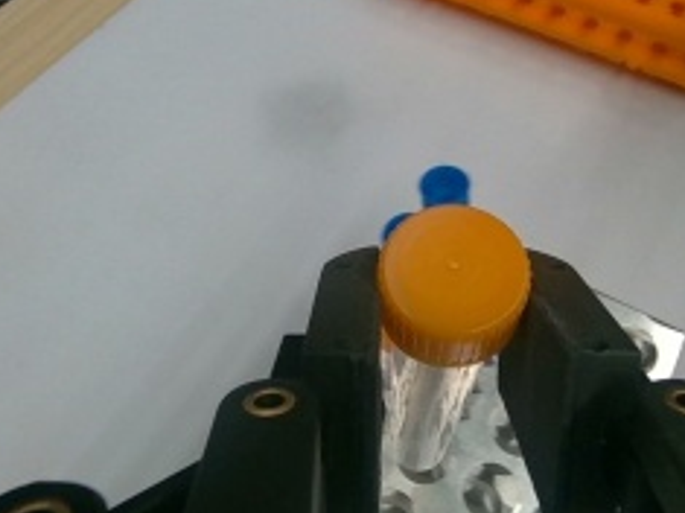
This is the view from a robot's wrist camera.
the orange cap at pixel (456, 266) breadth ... 2.2 cm
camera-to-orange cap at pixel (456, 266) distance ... 9.6 cm
